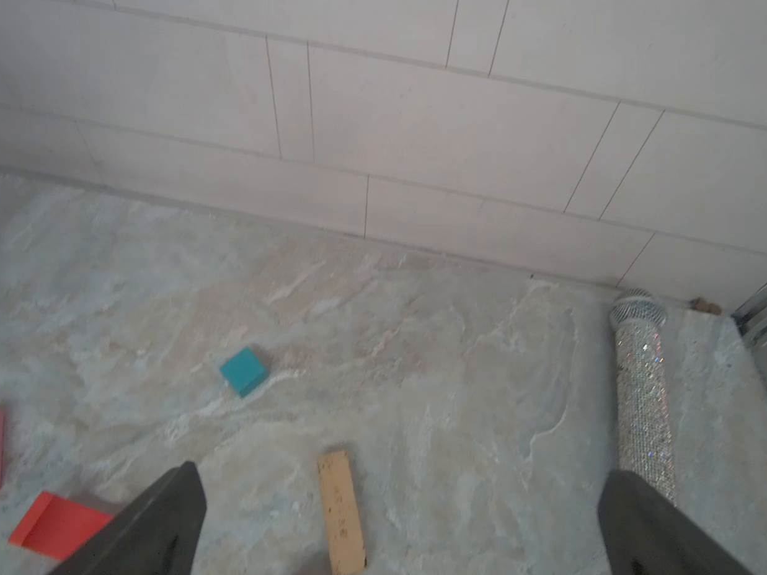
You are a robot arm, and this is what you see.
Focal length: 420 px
What vertical jog, in the tool frame, puts the fingertips in line with the red wooden block near x=59, y=523, in m? down 0.197 m
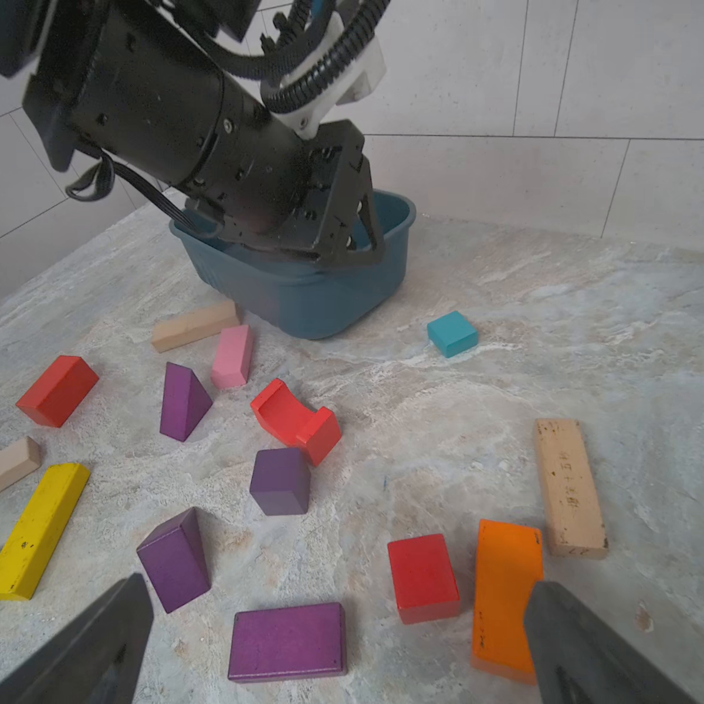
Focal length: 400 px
What vertical jog, in the tool frame, puts the fingertips in line with the rectangular purple wooden brick near x=288, y=643, in m? down 0.119 m
